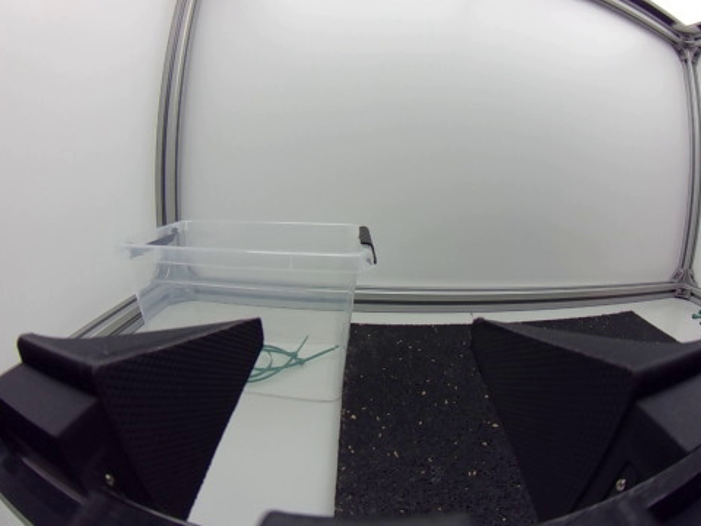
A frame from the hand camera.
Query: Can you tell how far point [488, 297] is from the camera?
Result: 60.5 centimetres.
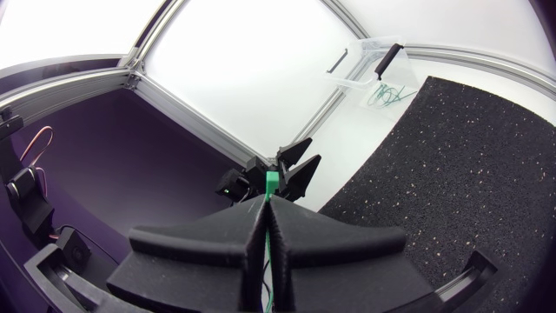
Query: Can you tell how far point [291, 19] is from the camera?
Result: 65.7 centimetres.
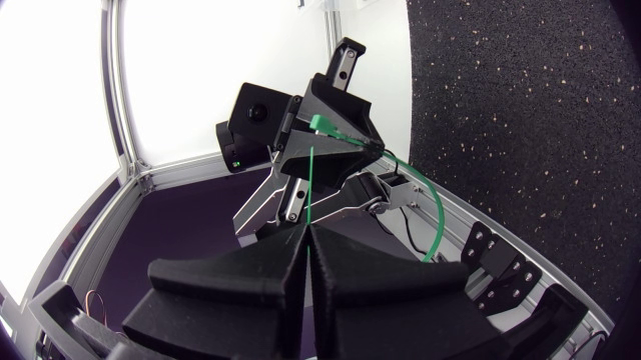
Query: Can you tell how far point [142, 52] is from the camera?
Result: 51.7 centimetres.
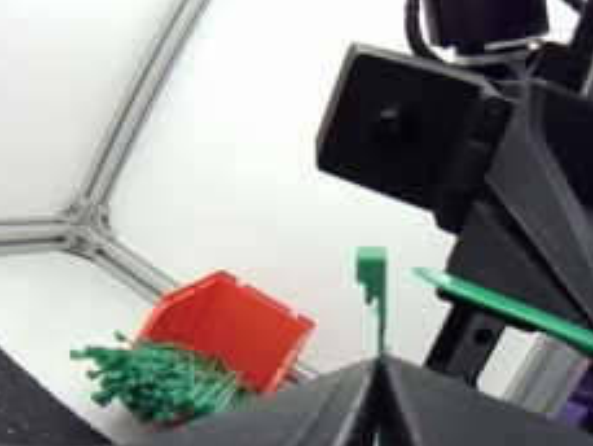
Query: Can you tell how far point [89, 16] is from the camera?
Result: 73.1 centimetres.
